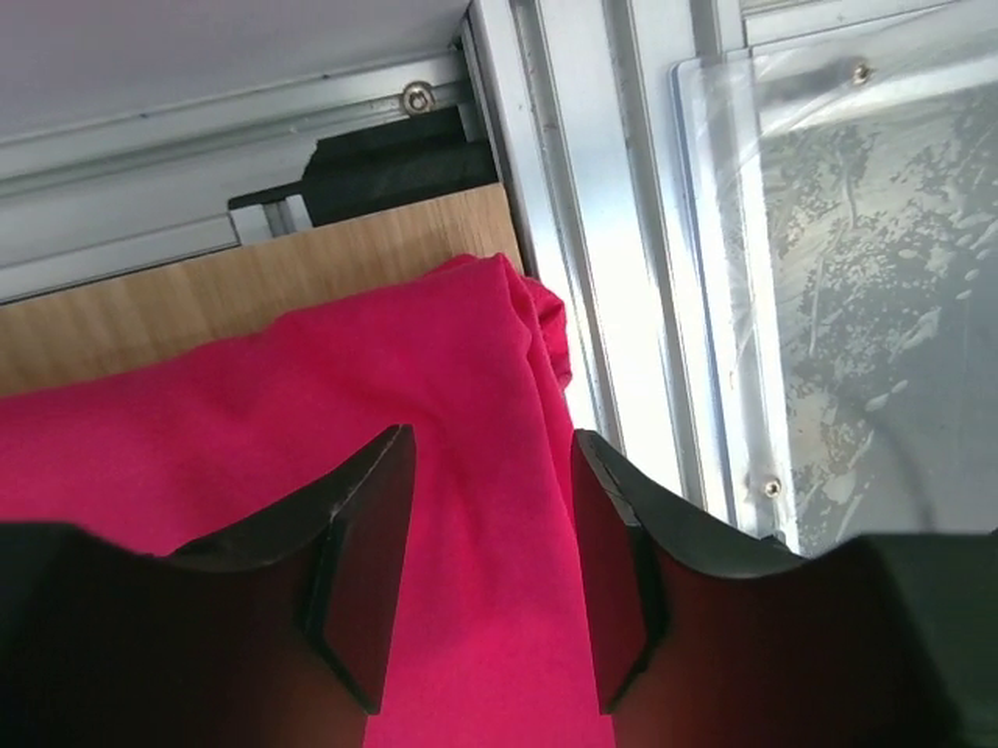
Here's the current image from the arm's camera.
The red cloth near (153, 455) lies to the gripper's left.
For the fingertips to be even with the red cloth near (153, 455), the arm must advance 0.5 centimetres.
